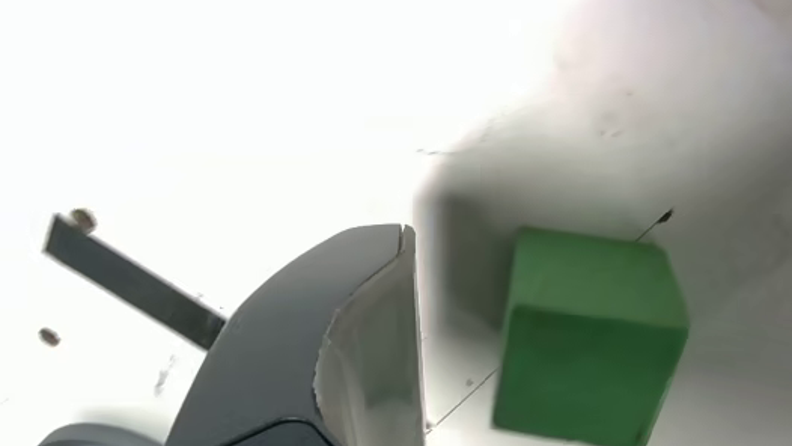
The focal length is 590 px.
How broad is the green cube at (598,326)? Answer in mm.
38 mm

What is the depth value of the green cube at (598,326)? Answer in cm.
13 cm

